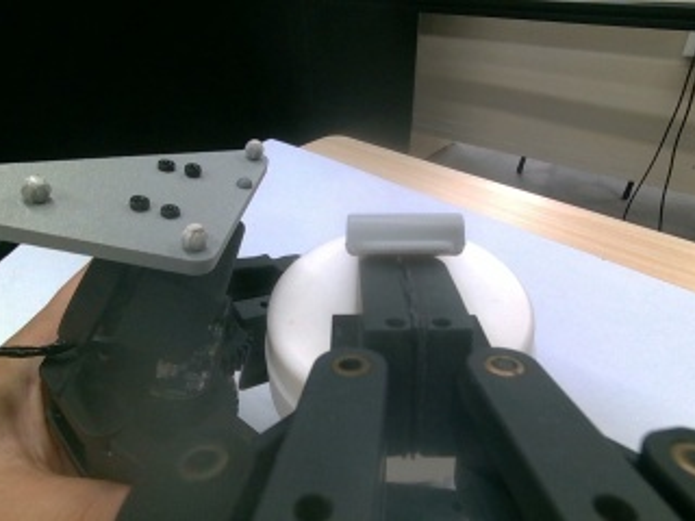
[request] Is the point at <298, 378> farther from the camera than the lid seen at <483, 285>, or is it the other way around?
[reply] lid seen at <483, 285>
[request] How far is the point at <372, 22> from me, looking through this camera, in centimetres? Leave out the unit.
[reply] 110.0
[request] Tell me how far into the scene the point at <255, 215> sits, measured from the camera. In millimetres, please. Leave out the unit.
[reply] 421
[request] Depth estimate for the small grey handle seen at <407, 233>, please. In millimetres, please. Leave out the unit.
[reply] 112
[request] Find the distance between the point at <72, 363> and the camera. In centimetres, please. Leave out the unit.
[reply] 12.9
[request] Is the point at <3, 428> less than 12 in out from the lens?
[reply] yes
